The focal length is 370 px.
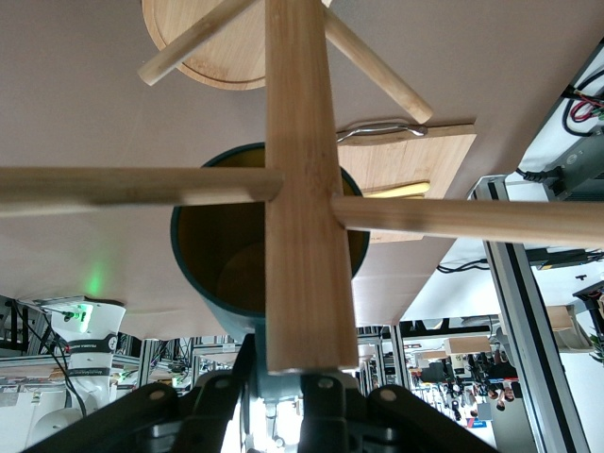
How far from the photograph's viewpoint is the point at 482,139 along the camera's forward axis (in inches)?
18.79

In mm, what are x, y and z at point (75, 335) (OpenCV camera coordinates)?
(-664, 303, 1047)

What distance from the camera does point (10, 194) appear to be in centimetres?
6.8

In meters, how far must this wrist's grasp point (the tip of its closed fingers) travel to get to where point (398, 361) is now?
1.83

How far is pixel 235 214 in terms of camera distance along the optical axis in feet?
0.59

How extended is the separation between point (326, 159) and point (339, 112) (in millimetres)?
336

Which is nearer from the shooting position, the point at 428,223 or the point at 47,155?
the point at 428,223

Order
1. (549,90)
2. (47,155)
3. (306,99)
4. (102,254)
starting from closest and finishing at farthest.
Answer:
(306,99) < (549,90) < (47,155) < (102,254)

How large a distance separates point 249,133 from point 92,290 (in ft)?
2.62

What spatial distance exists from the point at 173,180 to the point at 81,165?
485mm

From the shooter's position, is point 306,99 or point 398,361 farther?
point 398,361

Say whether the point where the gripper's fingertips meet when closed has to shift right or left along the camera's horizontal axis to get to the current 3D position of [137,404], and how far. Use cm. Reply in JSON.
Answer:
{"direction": "left", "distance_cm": 3.8}

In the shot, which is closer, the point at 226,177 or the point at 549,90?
the point at 226,177

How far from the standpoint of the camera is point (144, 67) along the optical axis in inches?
7.20

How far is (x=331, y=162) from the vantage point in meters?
0.11

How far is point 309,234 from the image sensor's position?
9.9 centimetres

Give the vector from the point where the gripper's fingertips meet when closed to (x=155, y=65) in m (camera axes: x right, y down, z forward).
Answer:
(-0.065, -0.145, 0.017)

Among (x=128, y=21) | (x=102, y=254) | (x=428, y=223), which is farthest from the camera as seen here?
(x=102, y=254)

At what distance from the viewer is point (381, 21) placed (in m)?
0.32

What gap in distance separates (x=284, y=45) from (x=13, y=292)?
1.17 m

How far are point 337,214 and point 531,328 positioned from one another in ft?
1.54

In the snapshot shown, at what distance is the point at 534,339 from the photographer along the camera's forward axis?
452 mm

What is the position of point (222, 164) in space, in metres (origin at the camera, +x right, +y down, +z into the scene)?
(-0.035, -0.028, 0.156)

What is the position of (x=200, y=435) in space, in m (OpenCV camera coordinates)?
(-0.025, 0.049, 0.086)

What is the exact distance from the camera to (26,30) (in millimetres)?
310

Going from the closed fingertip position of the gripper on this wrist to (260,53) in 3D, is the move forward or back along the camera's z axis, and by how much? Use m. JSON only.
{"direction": "forward", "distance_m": 0.168}

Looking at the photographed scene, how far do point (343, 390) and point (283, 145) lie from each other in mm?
78
